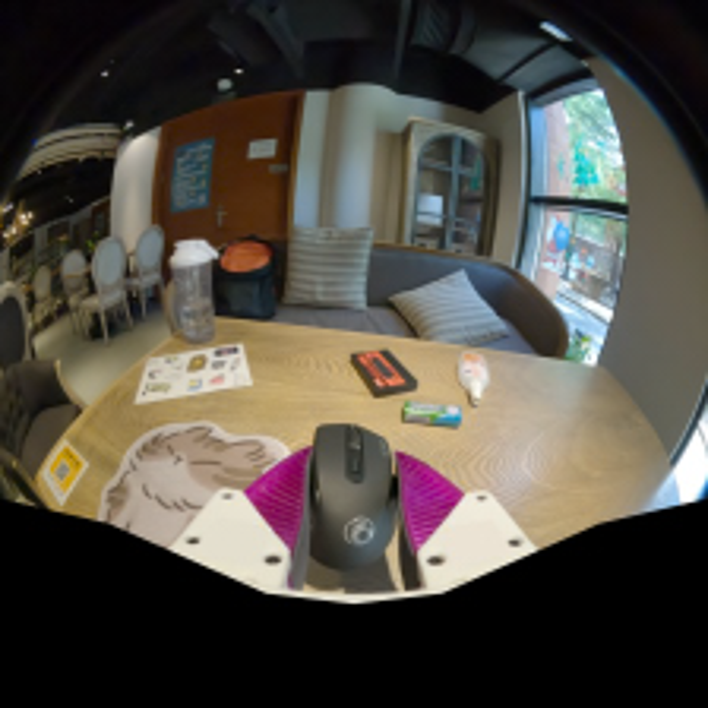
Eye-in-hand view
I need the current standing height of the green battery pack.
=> about 2.3 cm
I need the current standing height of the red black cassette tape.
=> about 1.7 cm
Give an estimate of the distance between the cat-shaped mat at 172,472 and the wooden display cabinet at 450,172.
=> about 258.0 cm
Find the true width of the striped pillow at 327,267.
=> about 40.5 cm
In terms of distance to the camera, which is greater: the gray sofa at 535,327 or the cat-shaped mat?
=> the gray sofa
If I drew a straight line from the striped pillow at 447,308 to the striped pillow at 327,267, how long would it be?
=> about 62.0 cm
